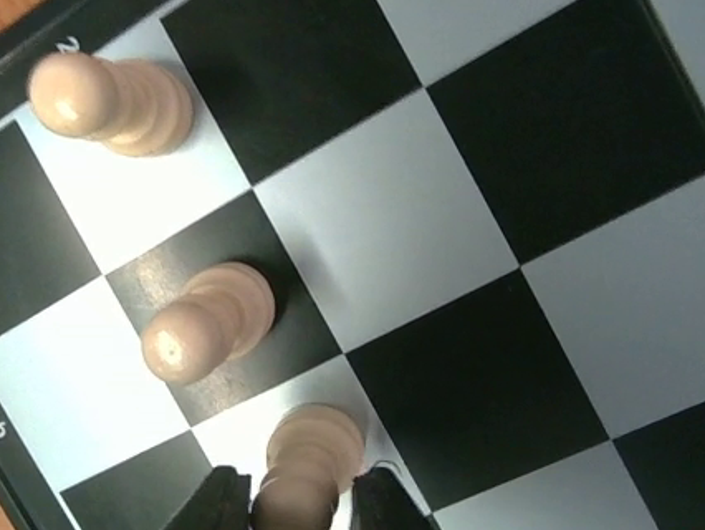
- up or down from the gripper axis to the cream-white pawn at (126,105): up
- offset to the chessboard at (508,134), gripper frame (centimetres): right 3.0, then up 4.8, then forward 2.7
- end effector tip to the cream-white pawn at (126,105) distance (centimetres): 6.2
